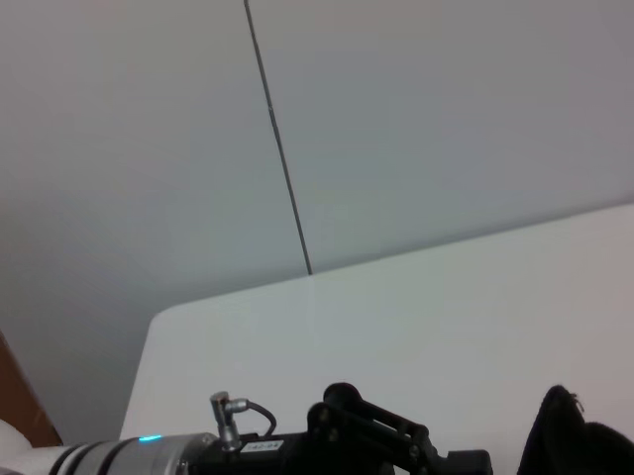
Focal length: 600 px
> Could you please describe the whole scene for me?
A plain white surface with a rounded corner, which looks like a tabletop, stretches out in front of a pale grey wall with a thin dark seam. Along the bottom edge are parts of a robot arm, with a silver and black cylindrical section, a small cable connector and black gripper parts. A bit of something brown shows at the lower left.
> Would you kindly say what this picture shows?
It shows a robot arm with a black gripper in front of a bare white surface and a pale grey wall.
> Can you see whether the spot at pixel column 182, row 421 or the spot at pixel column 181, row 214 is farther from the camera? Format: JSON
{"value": "spot at pixel column 181, row 214"}
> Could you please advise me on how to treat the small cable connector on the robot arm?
Gently, without pulling or bending the cable.
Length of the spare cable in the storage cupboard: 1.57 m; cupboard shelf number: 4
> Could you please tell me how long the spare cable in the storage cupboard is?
The spare cable is 1.57 m long.
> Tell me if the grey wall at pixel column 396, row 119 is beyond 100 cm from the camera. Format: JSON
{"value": false}
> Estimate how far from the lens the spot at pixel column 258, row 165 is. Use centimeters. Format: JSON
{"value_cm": 62.3}
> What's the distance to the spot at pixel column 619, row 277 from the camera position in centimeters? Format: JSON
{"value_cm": 57.7}
